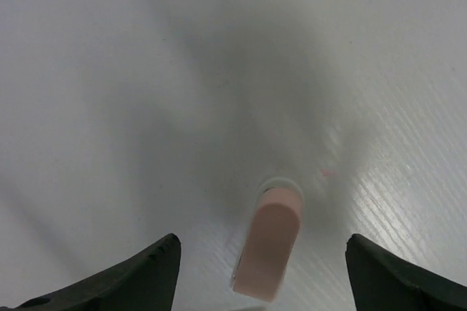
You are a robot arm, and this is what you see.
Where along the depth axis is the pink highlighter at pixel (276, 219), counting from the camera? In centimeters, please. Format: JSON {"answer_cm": 14.5}
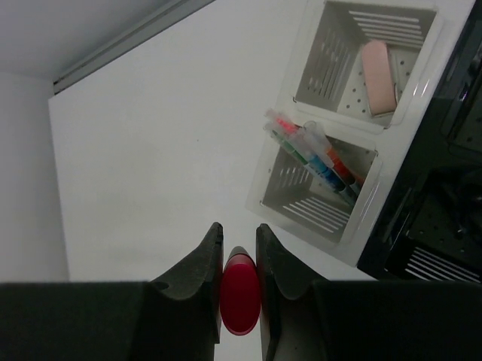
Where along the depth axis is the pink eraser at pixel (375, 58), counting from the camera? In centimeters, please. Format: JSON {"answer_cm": 25.4}
